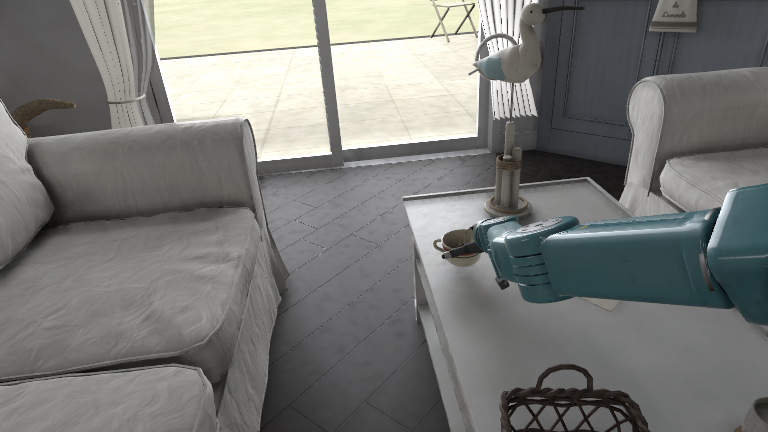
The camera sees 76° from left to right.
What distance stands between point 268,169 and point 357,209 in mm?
743

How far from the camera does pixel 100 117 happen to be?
2.609m

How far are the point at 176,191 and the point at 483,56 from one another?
1.898 meters

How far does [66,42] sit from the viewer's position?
7.959 ft

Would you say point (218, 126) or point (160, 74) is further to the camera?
point (160, 74)

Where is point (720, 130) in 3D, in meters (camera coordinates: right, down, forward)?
(1.125, -0.286, 1.640)

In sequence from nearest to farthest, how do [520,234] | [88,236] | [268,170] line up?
[520,234] < [88,236] < [268,170]

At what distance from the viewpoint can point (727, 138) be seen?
5.438ft

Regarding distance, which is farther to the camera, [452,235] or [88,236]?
[88,236]

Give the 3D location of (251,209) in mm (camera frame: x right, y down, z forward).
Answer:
(-425, -21, 1574)

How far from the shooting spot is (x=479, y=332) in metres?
0.948

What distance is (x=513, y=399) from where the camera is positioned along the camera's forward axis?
686 mm

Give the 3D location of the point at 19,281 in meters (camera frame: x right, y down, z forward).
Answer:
(-0.874, 0.157, 1.176)

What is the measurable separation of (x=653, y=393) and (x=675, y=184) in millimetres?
980

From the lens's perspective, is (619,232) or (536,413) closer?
(619,232)

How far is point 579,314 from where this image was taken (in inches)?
38.38

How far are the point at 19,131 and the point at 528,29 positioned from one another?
4.702ft

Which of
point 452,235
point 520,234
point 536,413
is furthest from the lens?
point 452,235

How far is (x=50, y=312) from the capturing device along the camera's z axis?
3.492 feet

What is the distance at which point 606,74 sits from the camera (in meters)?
2.533

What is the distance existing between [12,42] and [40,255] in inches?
68.35

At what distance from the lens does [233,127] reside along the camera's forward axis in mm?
1503

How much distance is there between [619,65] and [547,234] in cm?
229.8
